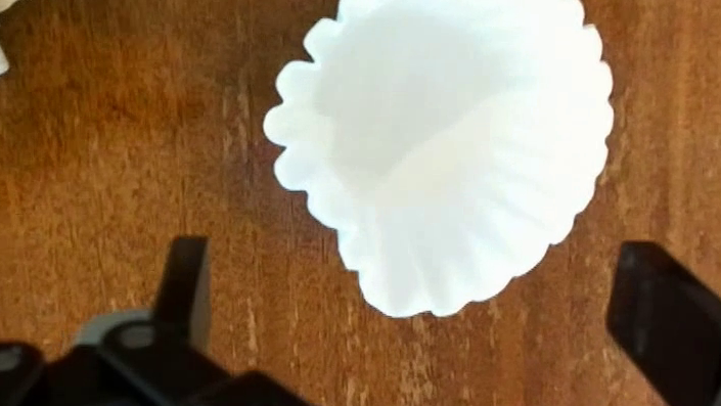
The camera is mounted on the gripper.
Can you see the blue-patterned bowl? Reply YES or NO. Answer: NO
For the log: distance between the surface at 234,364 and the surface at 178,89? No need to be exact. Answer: about 126 millimeters
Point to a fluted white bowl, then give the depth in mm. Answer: 445,132, 340 millimeters
